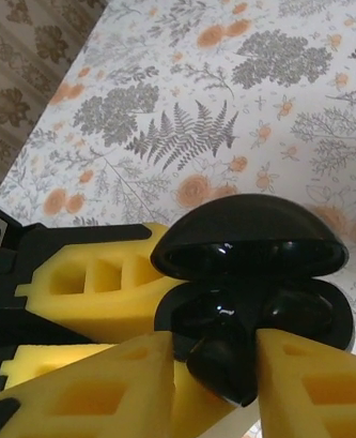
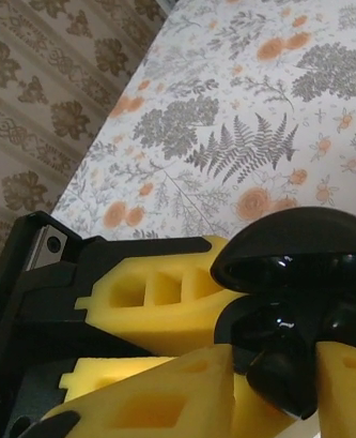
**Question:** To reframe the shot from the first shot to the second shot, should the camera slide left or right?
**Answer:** left

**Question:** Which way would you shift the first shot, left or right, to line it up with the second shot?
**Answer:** right

